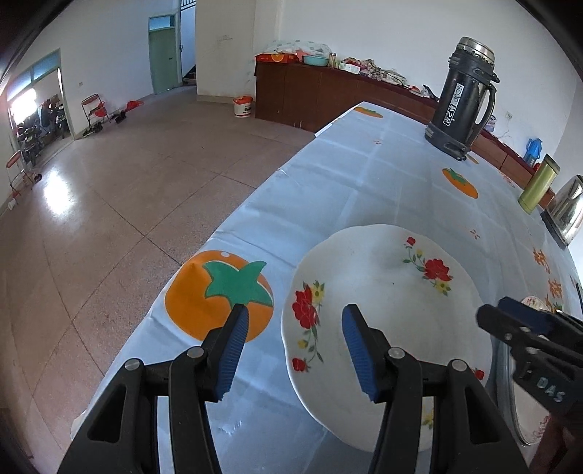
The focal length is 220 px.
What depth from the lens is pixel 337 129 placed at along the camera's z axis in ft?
1.26

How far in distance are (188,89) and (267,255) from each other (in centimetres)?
549.0

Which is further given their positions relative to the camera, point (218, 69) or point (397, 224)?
point (218, 69)

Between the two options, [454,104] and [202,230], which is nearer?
[454,104]

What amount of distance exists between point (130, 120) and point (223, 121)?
6.965 feet

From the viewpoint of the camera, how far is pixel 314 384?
0.361ft

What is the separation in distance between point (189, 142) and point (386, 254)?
2.43 metres

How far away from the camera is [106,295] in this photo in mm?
934

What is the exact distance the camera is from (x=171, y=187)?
151.5 cm

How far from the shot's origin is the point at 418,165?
33.8cm

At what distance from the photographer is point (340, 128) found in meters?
0.39

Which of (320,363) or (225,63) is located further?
(225,63)

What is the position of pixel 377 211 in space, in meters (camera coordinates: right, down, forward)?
(0.095, -0.046, 0.241)

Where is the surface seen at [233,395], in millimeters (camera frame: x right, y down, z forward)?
(-40, 94, 121)

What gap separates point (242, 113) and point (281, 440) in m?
3.09

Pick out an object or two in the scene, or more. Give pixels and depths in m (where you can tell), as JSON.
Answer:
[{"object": "polished speckled stone floor", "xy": [62, 190]}, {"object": "pale blue persimmon-print tablecloth", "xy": [364, 190], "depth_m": 0.265}]

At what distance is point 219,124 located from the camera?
2.29 m

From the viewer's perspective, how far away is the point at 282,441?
0.10 metres
